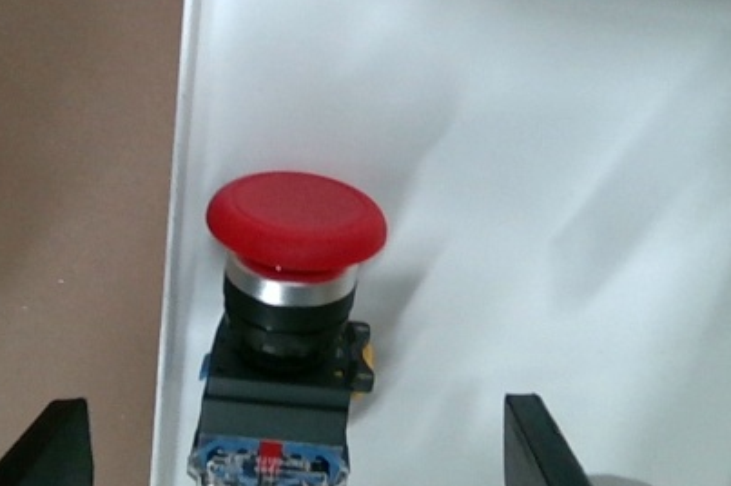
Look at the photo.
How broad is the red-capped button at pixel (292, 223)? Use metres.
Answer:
0.054 m or so.
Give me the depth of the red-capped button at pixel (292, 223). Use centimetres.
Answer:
Roughly 21.0 cm.
